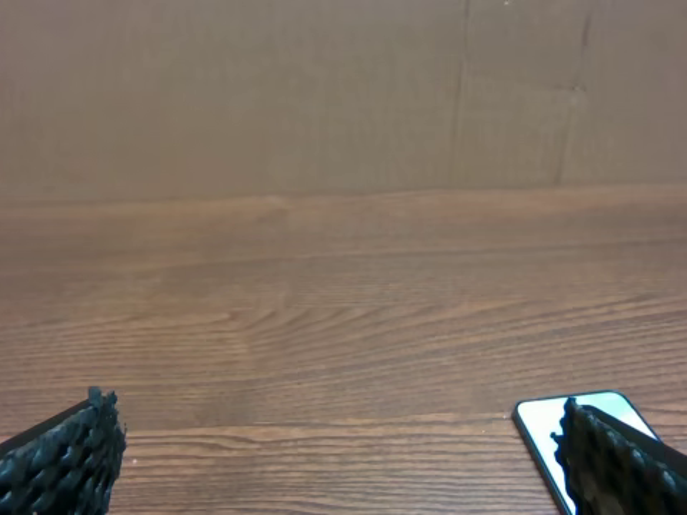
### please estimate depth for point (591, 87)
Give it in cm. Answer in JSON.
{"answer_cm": 57.0}

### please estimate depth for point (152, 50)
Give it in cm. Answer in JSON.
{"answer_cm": 53.8}

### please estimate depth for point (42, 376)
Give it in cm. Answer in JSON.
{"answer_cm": 34.4}

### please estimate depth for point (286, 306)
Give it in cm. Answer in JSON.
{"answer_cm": 41.0}

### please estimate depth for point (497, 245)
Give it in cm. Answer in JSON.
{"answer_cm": 49.3}

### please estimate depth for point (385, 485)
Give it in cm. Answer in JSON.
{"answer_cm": 26.3}

